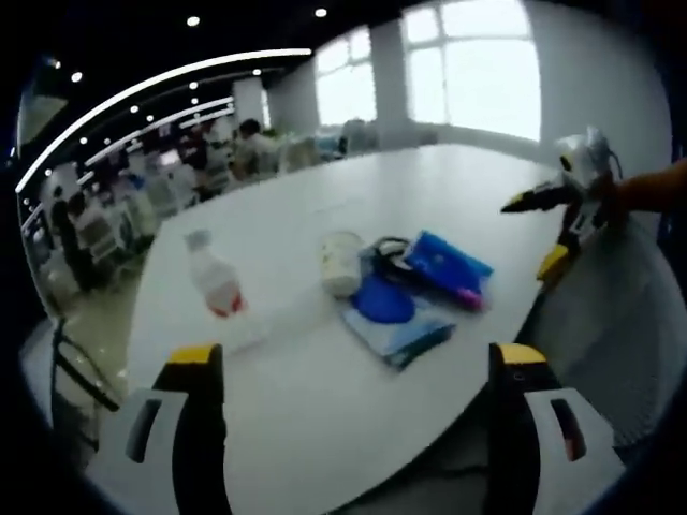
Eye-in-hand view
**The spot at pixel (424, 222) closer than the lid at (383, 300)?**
no

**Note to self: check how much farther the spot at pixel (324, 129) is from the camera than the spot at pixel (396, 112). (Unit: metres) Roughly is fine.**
1.4 metres

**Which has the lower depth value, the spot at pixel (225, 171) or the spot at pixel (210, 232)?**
the spot at pixel (210, 232)

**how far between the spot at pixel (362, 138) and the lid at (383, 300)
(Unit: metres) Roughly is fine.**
2.4 metres

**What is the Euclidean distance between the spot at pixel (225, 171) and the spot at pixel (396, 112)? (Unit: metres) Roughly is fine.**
2.4 metres

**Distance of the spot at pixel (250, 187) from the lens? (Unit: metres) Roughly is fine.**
1.0 metres

